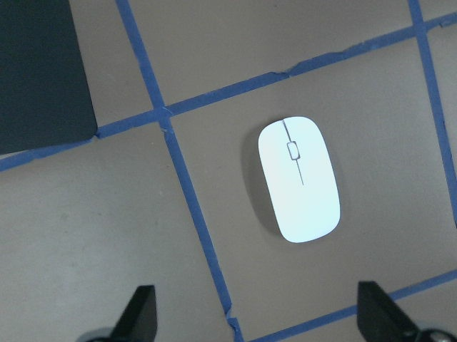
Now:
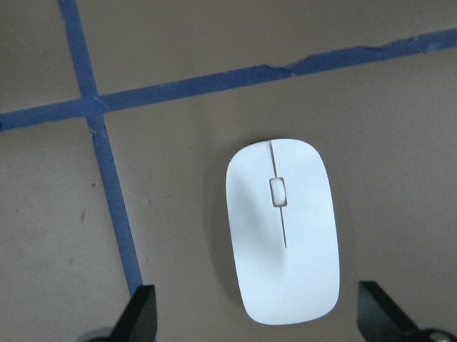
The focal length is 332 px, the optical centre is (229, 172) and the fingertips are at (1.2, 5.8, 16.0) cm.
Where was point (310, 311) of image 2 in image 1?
[324, 227]
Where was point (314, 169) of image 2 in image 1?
[313, 132]
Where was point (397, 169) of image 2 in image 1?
[364, 127]
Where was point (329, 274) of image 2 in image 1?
[332, 198]
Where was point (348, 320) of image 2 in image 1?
[348, 232]
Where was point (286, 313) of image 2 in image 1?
[308, 230]
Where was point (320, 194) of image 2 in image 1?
[320, 148]
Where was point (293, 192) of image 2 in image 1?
[303, 149]
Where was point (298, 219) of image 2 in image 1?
[308, 164]
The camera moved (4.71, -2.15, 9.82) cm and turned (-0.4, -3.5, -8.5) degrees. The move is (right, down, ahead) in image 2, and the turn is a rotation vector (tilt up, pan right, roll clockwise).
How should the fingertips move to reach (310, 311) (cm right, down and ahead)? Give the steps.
Match in image 1: (324, 227)
Lens distortion: small
Without the rotation = (324, 227) rotated by (0.4, 3.5, 8.5) degrees = (337, 241)
Disparity in y = 241 - 311 = -70 px
Pixels from centre = 241 - 172 = 69 px
Depth = (focal length * move down - pixels from centre * move ahead) / disparity = (332 * (-2.15) - 69 * 9.82) / (-70) = (-713.8 - 677.58) / (-70) = -1391.38 / (-70) = 19.9 cm
Right of the camera = (x - centre x) * depth / focal length = (310 - 229) * 19.9 / 332 = 4.9 cm
Down from the camera = (y - centre y) * depth / focal length = (311 - 172) * 19.9 / 332 = 8.3 cm
Offset = (right, down, depth) - fingertips = (4.9, 8.3, 19.9) - (1.2, 5.8, 16.0) = (3.7, 2.5, 3.9) cm
Between the fingers? no
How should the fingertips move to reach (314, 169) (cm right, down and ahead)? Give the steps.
Match in image 1: (313, 132)
Lens distortion: small
Without the rotation = (313, 132) rotated by (0.4, 3.5, 8.5) degrees = (340, 144)
Disparity in x = 340 - 314 = 26 px
Pixels from centre = 340 - 229 = 111 px
Depth = (focal length * move right - pixels from centre * move ahead) / disparity = (332 * 4.71 - 111 * 9.82) / 26 = (1563.72 - 1090.02) / 26 = 473.7 / 26 = 18.2 cm
Right of the camera = (x - centre x) * depth / focal length = (314 - 229) * 18.2 / 332 = 4.7 cm
Down from the camera = (y - centre y) * depth / focal length = (169 - 172) * 18.2 / 332 = -0.2 cm
Offset = (right, down, depth) - fingertips = (4.7, -0.2, 18.2) - (1.2, 5.8, 16.0) = (3.5, -6.0, 2.2) cm
Between the fingers? no
